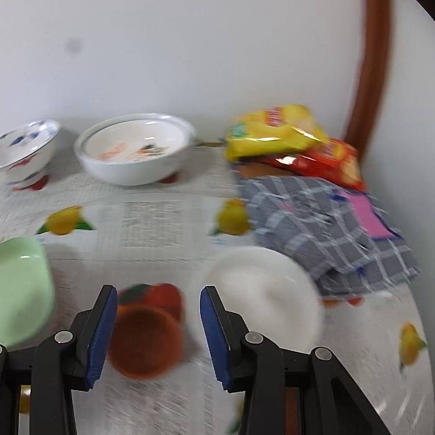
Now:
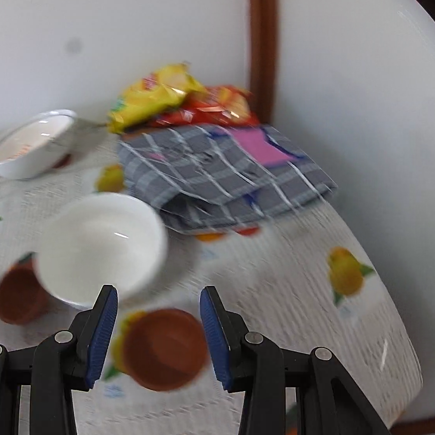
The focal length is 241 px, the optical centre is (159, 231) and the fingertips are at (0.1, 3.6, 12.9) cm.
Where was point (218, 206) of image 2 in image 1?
[341, 275]
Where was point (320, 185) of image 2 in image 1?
[410, 269]
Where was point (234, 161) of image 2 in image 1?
[350, 228]
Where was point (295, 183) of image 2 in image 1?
[392, 262]
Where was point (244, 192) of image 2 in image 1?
[360, 264]
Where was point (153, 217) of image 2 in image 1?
[310, 287]
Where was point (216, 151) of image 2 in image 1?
[335, 213]
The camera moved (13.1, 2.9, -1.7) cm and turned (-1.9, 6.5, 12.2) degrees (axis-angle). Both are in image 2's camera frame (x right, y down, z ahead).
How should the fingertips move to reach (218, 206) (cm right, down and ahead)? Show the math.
Same point in image 1: (341, 275)
Lens distortion: too large to triangulate
Depth ≈ 27.1 cm
Right of the camera ≈ 6.9 cm
Down from the camera ≈ -2.8 cm
Offset = (right, down, depth) − fingertips = (6.9, -2.8, 27.1) − (0.1, 3.6, 12.9) = (6.8, -6.4, 14.2) cm
Would closing now pinch that exact spot? no
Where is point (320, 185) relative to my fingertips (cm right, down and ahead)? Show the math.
Same point in image 1: (410, 269)
Lens distortion: too large to triangulate
Depth ≈ 24.4 cm
Right of the camera ≈ 19.8 cm
Down from the camera ≈ -5.6 cm
Offset = (right, down, depth) − fingertips = (19.8, -5.6, 24.4) − (0.1, 3.6, 12.9) = (19.7, -9.2, 11.5) cm
Would closing now pinch that exact spot? no
